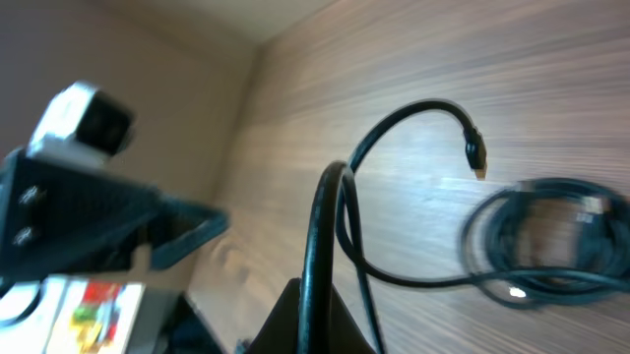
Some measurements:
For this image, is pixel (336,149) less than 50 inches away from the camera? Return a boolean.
True

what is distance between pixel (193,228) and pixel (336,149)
13.5 inches.

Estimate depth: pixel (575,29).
12.2 inches.

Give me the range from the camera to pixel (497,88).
14.1 inches.

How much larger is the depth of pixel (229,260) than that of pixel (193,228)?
20.3 inches.

